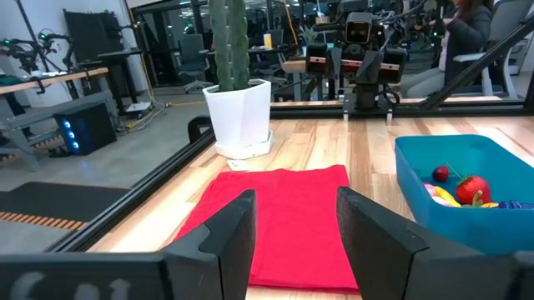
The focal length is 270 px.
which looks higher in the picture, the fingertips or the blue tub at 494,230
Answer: The fingertips
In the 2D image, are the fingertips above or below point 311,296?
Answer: Above
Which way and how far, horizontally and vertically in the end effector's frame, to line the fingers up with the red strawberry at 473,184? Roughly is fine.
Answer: Right 248 mm / down 99 mm
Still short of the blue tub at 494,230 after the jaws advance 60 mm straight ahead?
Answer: Yes
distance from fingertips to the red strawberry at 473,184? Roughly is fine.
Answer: About 340 mm
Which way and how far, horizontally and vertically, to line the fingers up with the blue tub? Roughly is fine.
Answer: Right 204 mm / down 102 mm
